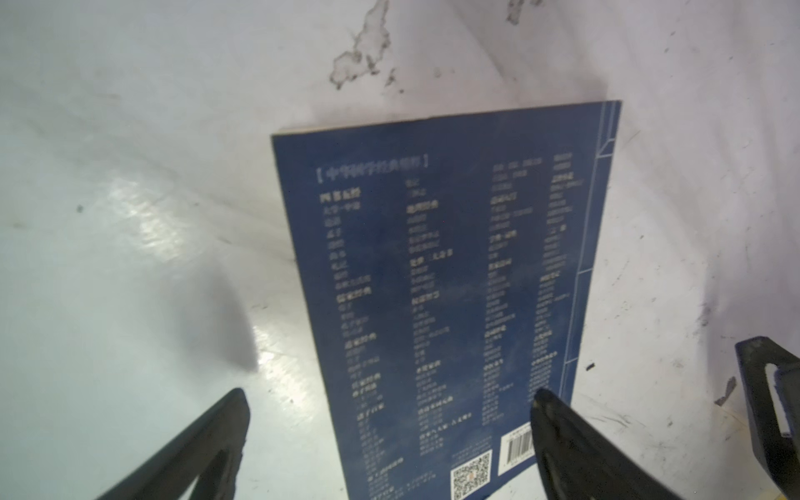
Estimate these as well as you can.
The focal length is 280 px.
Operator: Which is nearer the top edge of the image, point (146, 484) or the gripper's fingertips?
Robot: the gripper's fingertips
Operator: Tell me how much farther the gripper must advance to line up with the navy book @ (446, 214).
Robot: 2.5 centimeters
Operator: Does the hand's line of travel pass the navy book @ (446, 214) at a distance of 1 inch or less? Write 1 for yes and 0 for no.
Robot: 0
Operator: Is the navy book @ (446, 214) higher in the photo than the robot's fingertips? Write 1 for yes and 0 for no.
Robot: 1
